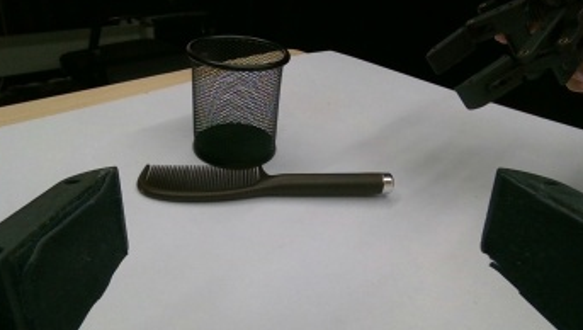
The distance between the lens and the surface at (340, 148) is 40.3 centimeters.
Measured from the camera, the surface at (527, 135) is 49.3 centimeters away.
The camera's distance to the surface at (213, 189) comes out to 30.5 centimeters.
The surface at (464, 85) is at a depth of 27.9 centimeters.
Looking through the camera, the surface at (29, 181) is about 29.7 centimeters away.
